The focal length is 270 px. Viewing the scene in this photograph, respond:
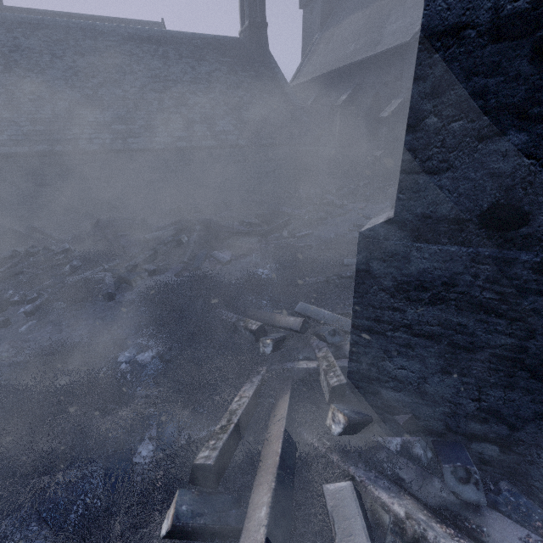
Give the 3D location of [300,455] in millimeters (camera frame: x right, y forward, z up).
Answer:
(269, 2498, -1690)

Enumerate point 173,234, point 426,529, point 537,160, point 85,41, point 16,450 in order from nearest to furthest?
point 537,160 < point 426,529 < point 16,450 < point 173,234 < point 85,41

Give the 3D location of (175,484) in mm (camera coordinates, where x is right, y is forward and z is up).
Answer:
(-807, 2275, -1788)

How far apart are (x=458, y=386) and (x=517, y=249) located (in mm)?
1085

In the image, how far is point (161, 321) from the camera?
4.63 meters

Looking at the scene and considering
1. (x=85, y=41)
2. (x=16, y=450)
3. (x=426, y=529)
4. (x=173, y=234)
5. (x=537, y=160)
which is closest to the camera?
(x=537, y=160)

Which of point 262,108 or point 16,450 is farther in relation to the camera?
point 262,108

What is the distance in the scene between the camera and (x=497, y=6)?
125cm

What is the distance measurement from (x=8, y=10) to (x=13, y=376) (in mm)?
32948

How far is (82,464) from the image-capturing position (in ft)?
8.19

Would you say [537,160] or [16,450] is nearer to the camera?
[537,160]

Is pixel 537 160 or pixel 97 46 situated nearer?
pixel 537 160

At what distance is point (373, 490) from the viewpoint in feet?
6.84

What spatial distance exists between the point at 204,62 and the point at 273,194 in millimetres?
8656

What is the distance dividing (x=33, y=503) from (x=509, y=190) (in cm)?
424

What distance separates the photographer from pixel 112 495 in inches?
93.0

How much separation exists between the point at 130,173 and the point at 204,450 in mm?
13392

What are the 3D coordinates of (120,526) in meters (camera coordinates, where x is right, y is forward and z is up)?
(-1.07, 1.93, -1.82)

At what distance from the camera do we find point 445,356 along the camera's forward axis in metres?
2.00

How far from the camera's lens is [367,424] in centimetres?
251

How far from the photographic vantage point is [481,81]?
1.37 m

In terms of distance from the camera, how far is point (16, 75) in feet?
39.7

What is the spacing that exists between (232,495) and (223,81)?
60.9ft
